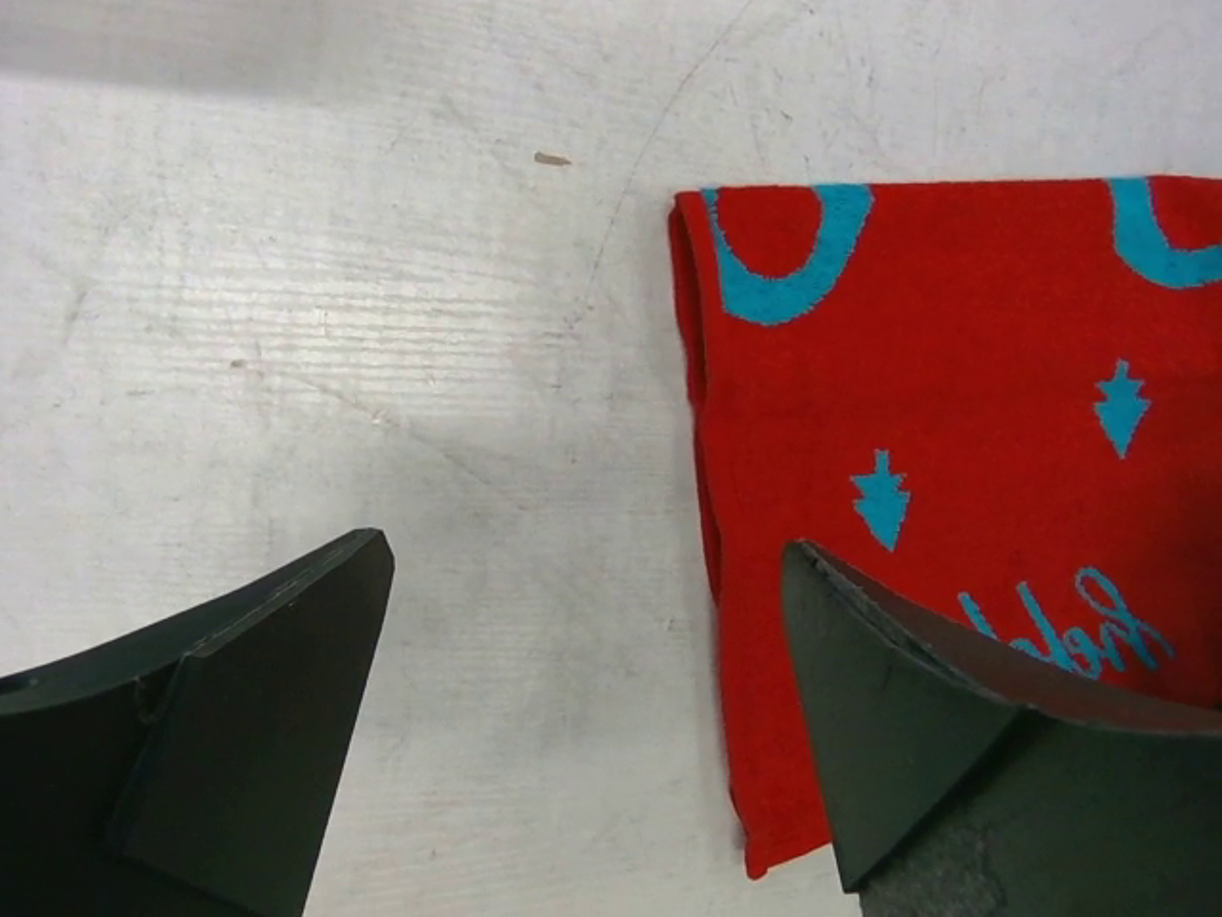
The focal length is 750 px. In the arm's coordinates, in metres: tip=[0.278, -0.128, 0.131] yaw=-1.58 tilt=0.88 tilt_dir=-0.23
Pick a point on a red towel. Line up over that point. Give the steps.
Red towel: pixel (955, 344)
Spot straight below the gripper: (510, 503)
Gap right in the image ≈ 0.174 m
Gap up in the image ≈ 0.062 m
Image right, in the arm's axes = (cos(yaw), sin(yaw)) = (cos(-1.58), sin(-1.58)) = (-0.009, -1.000)
Image up, in the arm's axes = (-sin(yaw), cos(yaw)) = (1.000, -0.009)
Move = gap right × image right + gap up × image up = 0.174 × (-0.009, -1.000) + 0.062 × (1.000, -0.009) = (0.060, -0.175) m
New position = tip + move = (0.278, -0.128) + (0.060, -0.175) = (0.338, -0.303) m
Length of the move = √(0.060² + (-0.175)²) = 0.185 m
Lined up already (within 0.02 m)? 0.185 ≥ 0.02, so no
